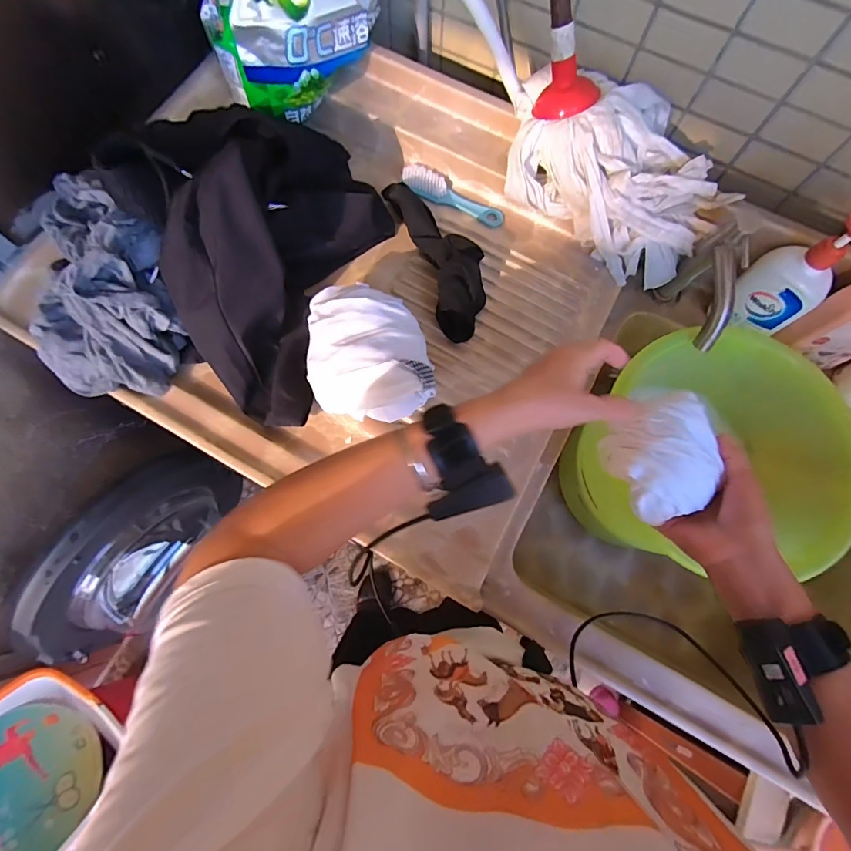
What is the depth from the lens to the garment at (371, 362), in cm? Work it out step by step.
Opposite edges: (362, 283), (362, 421)
Physical span parallel to the image plane ≈ 15.7 cm
Span in pixels = 421 − 283 = 138 px
Focal length ≈ 430 px
Distance from the camera = focal length × physical span / span in pixels = 430 × 15.7 / 138 = 48.9 cm
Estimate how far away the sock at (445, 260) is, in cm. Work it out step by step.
Opposite edges: (399, 181), (467, 341)
Physical span parallel to the image plane ≈ 22.8 cm
Span in pixels = √((467 − 399)² + (341 − 181)²) = 174 px
Distance from the camera = focal length × physical span / span in pixels = 430 × 22.8 / 174 = 56.3 cm
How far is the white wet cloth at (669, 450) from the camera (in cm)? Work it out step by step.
Opposite edges: (657, 390), (657, 528)
Physical span parallel to the image plane ≈ 13.3 cm
Span in pixels = 528 − 390 = 138 px
Distance from the camera = focal length × physical span / span in pixels = 430 × 13.3 / 138 = 41.4 cm
